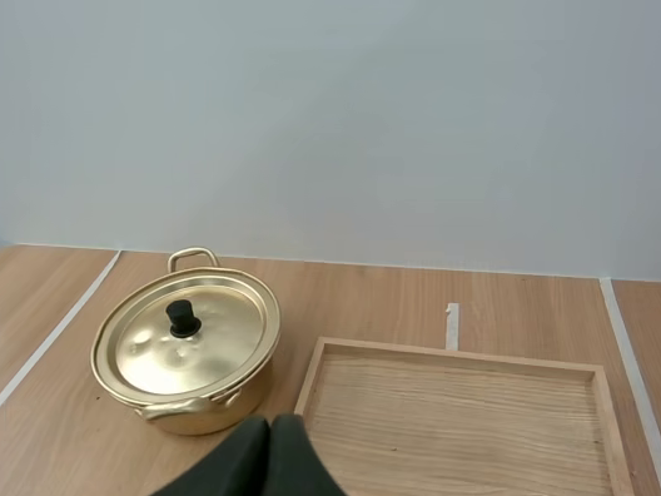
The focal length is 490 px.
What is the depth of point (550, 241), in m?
0.527
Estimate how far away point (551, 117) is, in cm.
43.9
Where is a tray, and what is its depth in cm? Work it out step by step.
Position in the image: (606, 432)
Endpoints: (295, 410), (627, 467)
Span in pixels = sqrt((627 - 295)**2 + (467 - 410)**2) = 337 px
Real span ~ 26.0 cm
Distance = focal length * real span / span in pixels = 490 * 26.0 / 337 = 37.8 cm
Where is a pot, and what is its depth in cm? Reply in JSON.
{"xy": [187, 352], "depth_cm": 41.7}
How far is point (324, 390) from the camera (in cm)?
45.8
